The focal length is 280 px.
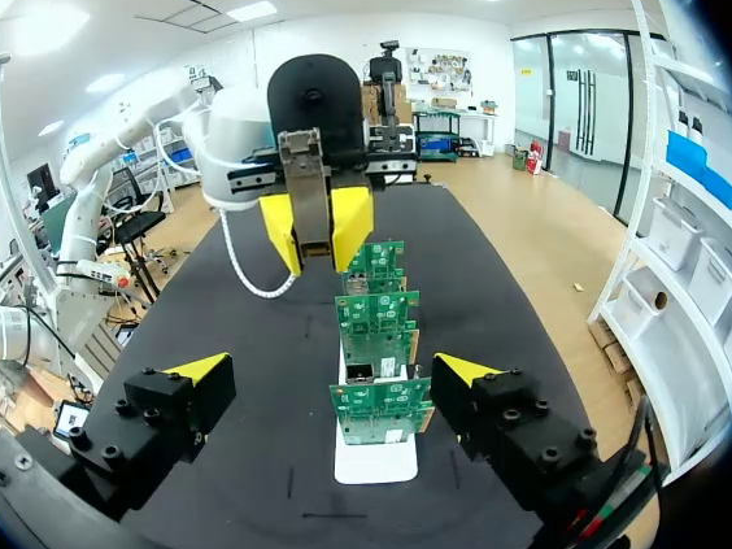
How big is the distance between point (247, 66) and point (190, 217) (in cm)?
242.3

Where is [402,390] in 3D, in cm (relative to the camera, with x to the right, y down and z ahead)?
(2.3, 6.9, 15.2)

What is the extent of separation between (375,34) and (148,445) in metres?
4.40

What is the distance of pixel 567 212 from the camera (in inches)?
88.94

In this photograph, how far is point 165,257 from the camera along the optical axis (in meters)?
2.06

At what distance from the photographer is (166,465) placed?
0.04 metres

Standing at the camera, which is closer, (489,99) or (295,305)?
(295,305)

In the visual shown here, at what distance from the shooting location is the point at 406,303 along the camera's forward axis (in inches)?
8.44

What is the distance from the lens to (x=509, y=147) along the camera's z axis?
3.95 metres

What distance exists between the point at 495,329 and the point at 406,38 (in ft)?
14.08

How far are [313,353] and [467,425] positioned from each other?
29.2 cm

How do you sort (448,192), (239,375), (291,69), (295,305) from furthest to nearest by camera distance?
1. (448,192)
2. (295,305)
3. (239,375)
4. (291,69)

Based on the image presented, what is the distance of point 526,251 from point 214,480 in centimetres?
212.0

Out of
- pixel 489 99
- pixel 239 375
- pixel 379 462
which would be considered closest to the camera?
pixel 379 462

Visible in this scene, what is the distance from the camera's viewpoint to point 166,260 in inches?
79.42

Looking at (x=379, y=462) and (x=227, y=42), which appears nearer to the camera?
(x=379, y=462)

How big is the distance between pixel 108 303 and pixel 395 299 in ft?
7.59

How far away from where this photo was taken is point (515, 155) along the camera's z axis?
3.29 m

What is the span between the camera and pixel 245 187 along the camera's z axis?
0.584ft

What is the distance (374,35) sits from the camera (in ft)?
9.15

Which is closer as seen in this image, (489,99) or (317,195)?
(317,195)

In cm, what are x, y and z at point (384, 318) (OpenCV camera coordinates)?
(1.6, 3.6, 22.4)

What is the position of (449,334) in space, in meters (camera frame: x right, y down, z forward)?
(0.114, 0.081, 0.355)
